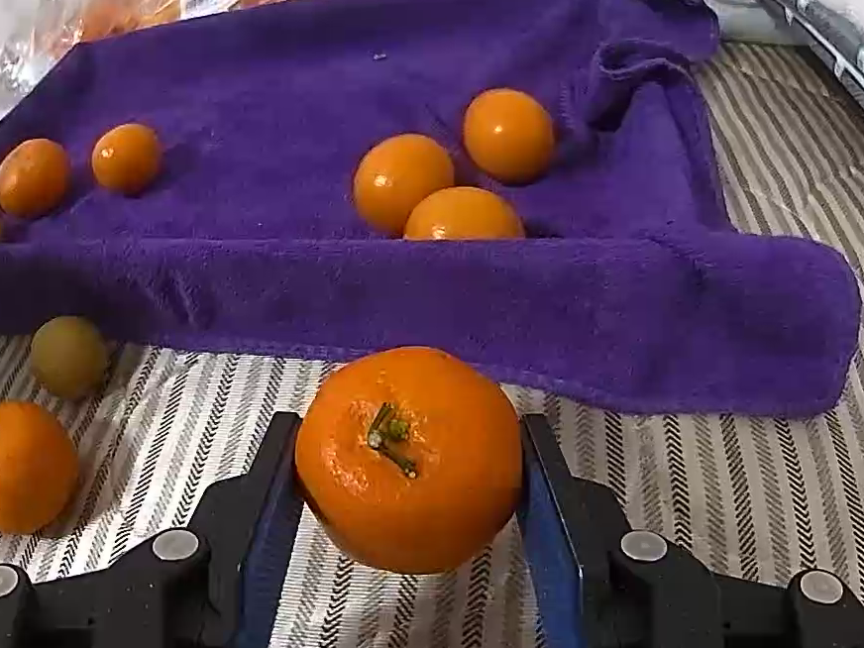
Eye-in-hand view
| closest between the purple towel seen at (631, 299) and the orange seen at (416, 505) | orange |
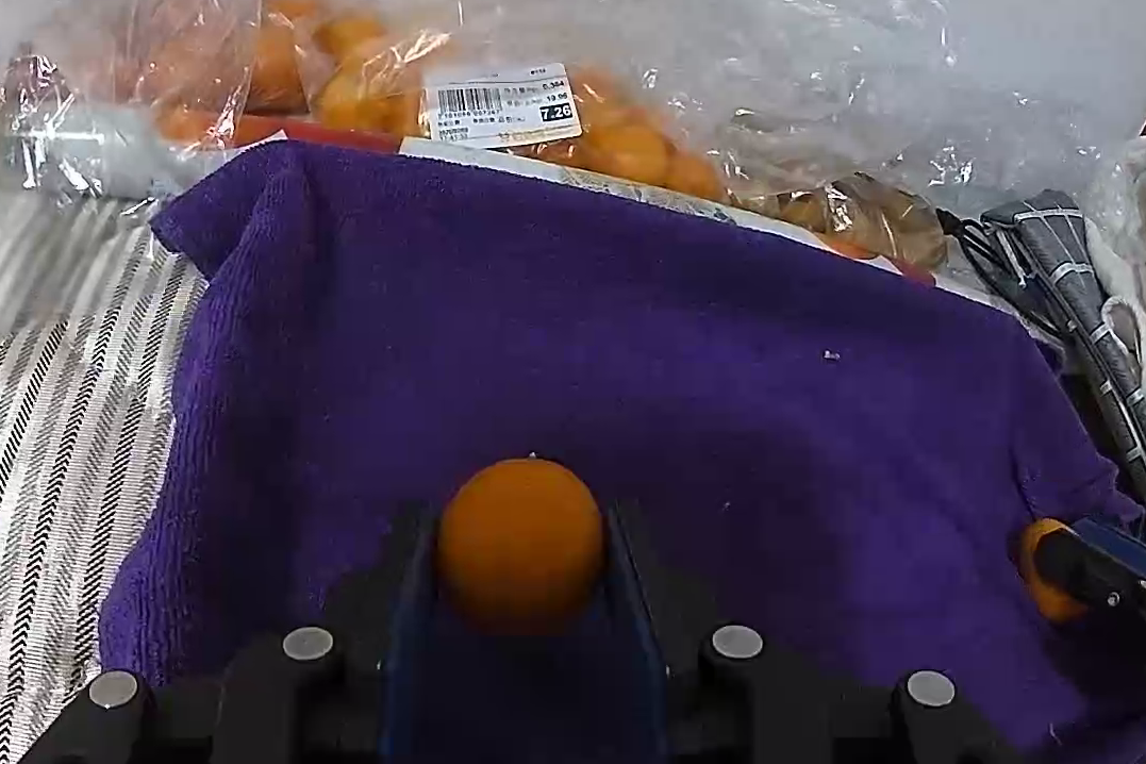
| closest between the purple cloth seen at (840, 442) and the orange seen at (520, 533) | orange |
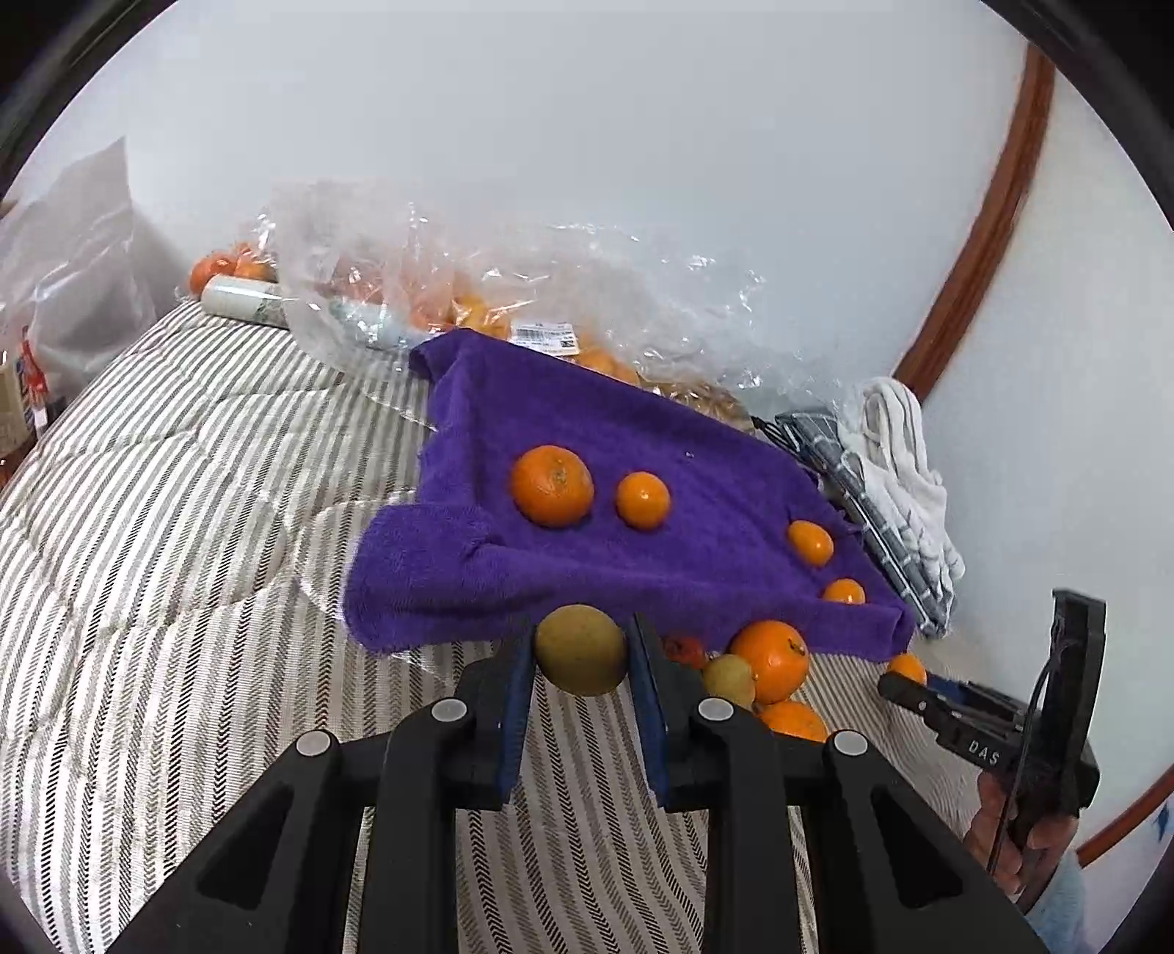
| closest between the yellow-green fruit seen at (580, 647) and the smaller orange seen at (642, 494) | yellow-green fruit |
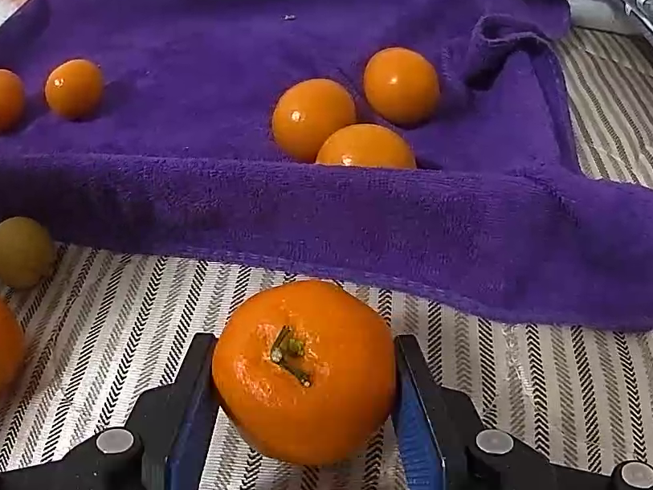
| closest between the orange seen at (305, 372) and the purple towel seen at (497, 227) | orange |
